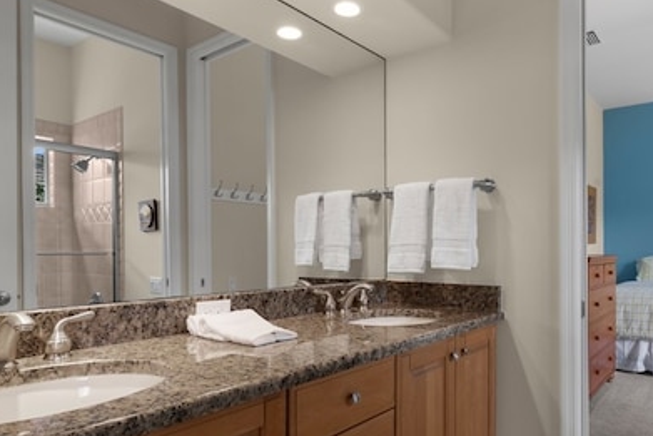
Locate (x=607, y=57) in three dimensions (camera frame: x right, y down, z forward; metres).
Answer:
(2.73, -1.55, 4.41)

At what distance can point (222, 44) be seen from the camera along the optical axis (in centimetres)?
173

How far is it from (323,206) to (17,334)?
4.02 ft

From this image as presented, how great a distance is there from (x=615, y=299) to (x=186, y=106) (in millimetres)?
3629

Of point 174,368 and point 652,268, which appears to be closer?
point 174,368

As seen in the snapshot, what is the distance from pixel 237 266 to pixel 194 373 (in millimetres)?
744

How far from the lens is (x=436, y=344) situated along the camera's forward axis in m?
1.42

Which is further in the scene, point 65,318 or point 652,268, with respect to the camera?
point 652,268

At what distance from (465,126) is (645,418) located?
238cm

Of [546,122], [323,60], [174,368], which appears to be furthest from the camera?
[323,60]

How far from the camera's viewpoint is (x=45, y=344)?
118 cm

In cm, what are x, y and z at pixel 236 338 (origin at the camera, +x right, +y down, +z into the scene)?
(-24, 33, 130)

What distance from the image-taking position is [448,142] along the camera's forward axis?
1989 millimetres

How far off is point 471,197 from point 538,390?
30.7 inches

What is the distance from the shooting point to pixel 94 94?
1.36m

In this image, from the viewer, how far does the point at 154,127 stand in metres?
1.50

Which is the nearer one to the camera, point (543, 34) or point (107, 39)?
point (107, 39)

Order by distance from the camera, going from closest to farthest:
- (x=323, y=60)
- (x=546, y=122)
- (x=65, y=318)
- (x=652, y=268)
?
(x=65, y=318), (x=546, y=122), (x=323, y=60), (x=652, y=268)

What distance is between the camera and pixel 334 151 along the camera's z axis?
2169mm

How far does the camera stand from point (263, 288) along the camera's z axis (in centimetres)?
178

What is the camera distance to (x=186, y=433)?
31.5 inches

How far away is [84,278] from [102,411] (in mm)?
634

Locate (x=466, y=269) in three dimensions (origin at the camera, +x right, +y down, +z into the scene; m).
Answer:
(0.57, 0.21, 1.83)
